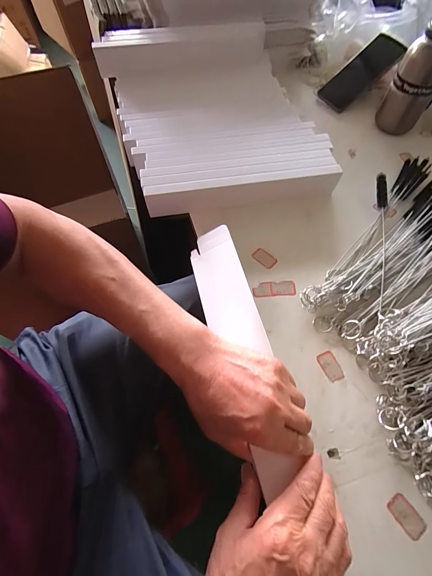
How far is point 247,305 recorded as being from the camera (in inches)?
12.94

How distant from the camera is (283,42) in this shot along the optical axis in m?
0.591

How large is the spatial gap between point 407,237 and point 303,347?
0.231m

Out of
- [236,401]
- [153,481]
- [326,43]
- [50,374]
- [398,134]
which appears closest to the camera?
[236,401]

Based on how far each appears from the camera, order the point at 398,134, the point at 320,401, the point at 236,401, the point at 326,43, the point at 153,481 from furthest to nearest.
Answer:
the point at 326,43 > the point at 398,134 > the point at 153,481 > the point at 320,401 > the point at 236,401

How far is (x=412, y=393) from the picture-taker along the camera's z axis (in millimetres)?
309

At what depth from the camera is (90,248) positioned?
0.295 m

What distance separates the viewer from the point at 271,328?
0.385 m

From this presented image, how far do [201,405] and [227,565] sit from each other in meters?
0.113

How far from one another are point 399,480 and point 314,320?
7.44 inches

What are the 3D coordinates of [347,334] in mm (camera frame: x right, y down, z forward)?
(169, 60, 373)

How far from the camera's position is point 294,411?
25.9 cm

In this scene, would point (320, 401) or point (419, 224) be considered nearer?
point (320, 401)

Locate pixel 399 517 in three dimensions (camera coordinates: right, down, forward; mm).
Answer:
(184, 231, 292)

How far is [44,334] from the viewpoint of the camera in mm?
441

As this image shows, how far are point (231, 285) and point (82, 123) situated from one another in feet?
2.789

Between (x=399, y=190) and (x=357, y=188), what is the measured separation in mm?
64

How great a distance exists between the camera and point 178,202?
1.464ft

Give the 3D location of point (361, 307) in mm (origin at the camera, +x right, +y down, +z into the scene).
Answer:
(196, 27, 391)

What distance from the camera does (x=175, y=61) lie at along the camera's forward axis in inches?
21.82

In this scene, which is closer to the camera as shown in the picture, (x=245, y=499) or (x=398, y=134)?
(x=245, y=499)

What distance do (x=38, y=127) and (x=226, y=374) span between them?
1.010m
